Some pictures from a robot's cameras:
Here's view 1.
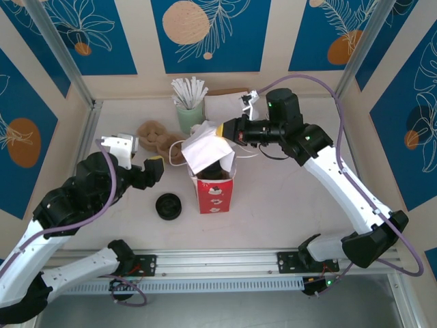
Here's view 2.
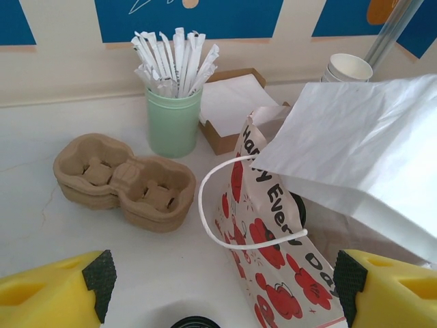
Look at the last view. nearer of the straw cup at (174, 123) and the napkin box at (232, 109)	The straw cup
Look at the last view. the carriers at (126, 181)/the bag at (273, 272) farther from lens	The carriers
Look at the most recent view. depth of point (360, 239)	322 mm
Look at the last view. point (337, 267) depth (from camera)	92 mm
